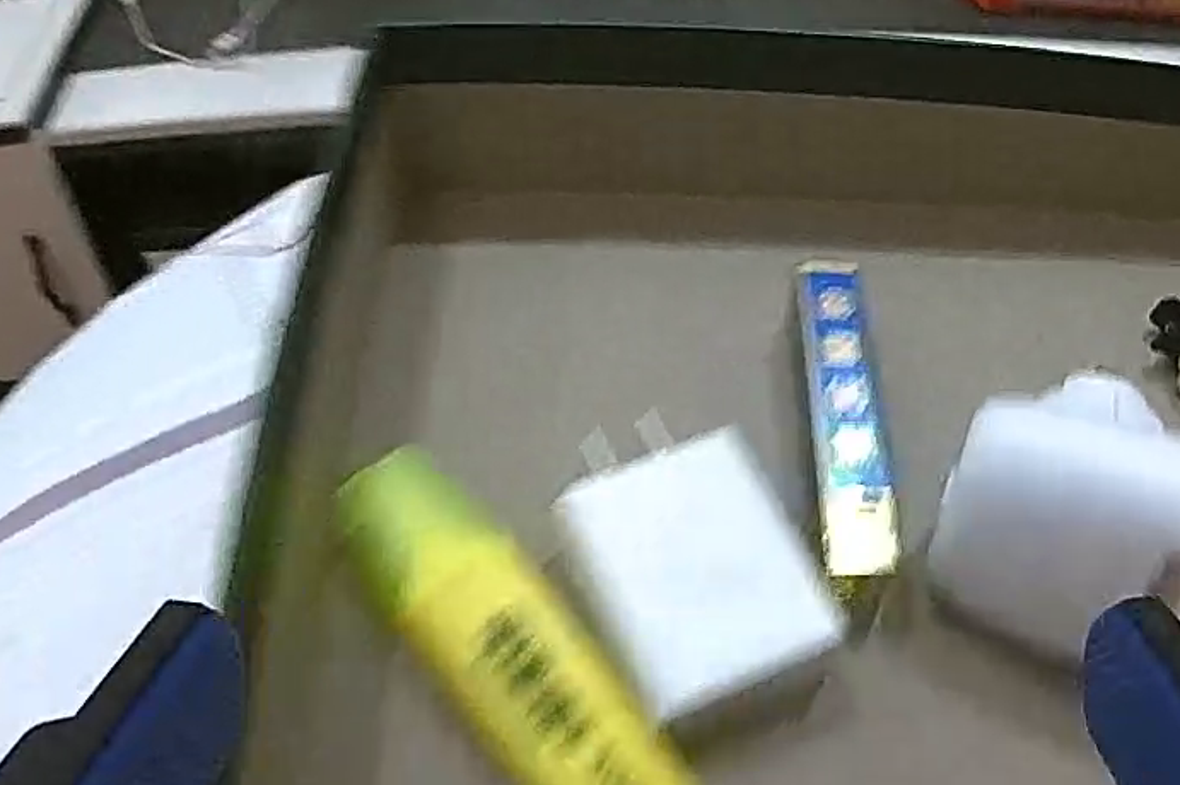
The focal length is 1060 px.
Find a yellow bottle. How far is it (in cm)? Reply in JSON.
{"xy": [526, 680], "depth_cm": 18.6}
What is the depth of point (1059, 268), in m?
0.282
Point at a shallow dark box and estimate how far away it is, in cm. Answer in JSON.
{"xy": [859, 57], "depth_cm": 25.6}
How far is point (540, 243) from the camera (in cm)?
27.7
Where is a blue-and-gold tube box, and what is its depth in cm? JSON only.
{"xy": [846, 444], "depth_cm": 21.5}
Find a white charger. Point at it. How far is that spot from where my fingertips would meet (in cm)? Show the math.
Where the fingertips would meet: at (651, 585), depth ≈ 13.1 cm
White charger: at (695, 577), depth ≈ 19.4 cm
Ahead = object depth - fingertip depth = 19.4 - 13.1 = 6.3 cm
Right of the fingertips ≈ 0.8 cm
Down from the fingertips ≈ 1.5 cm
Straight-line distance = √(ahead² + right² + down²) = √(6.3² + 0.8² + 1.5²) = 6.5 cm
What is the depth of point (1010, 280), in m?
0.278
